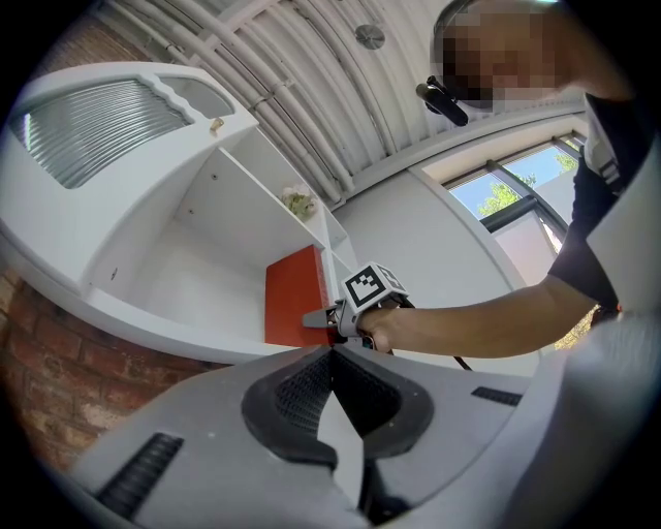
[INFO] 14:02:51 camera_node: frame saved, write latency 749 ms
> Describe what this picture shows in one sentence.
A wide-angle view from a gripper shows a person's hand using a device with a black-and-white marker to hold a flat red object at a white cabinet, with a brick wall and windows nearby.
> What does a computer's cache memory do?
It keeps frequently used data close to the processor so it can be reached faster.
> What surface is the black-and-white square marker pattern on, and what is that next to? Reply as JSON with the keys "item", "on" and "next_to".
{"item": "black-and-white marker pattern", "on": "white cube", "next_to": "person's hand"}
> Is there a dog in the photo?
No, there isn't.
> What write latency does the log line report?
749 ms
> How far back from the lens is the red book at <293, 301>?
14.8 inches
